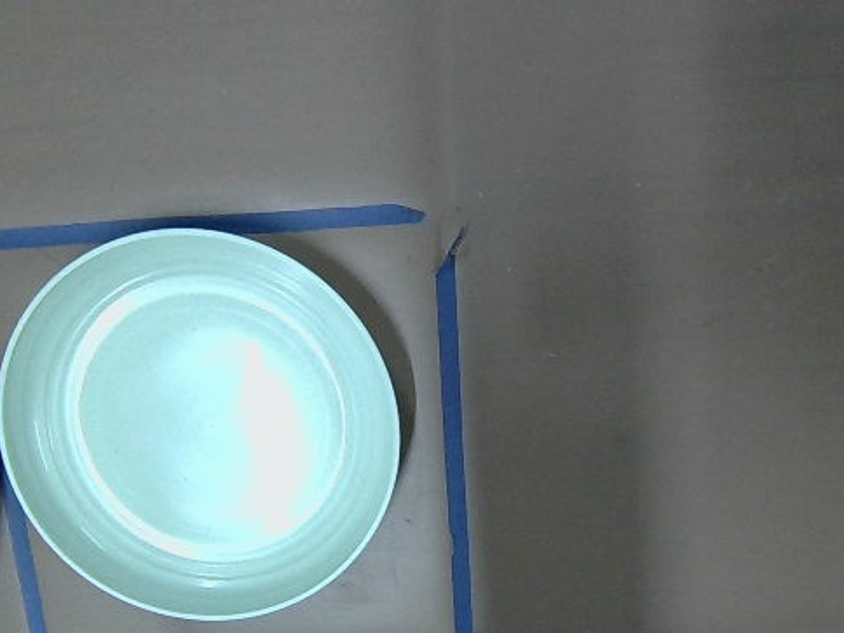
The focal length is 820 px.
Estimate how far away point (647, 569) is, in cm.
44.7
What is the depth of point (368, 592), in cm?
45.1
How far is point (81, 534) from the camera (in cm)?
41.9
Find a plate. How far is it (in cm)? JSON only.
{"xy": [199, 417], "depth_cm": 41.6}
